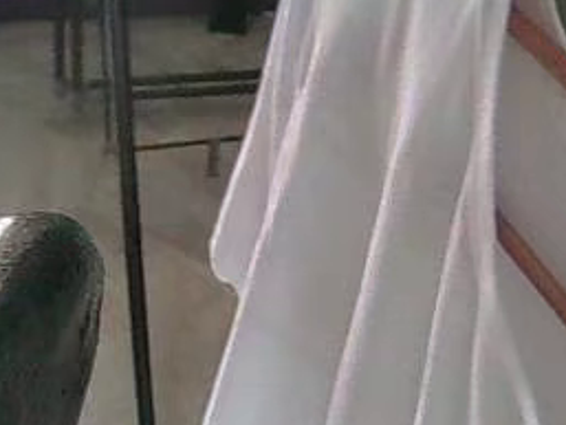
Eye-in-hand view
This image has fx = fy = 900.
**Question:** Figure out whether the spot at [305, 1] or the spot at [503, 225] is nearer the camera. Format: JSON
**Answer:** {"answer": "spot at [503, 225]"}

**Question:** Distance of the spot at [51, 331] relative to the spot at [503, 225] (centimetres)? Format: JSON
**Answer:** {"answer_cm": 25.0}

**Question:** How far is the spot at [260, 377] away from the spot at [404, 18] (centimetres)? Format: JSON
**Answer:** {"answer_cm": 20.4}

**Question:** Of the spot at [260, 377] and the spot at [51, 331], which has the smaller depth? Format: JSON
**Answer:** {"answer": "spot at [51, 331]"}

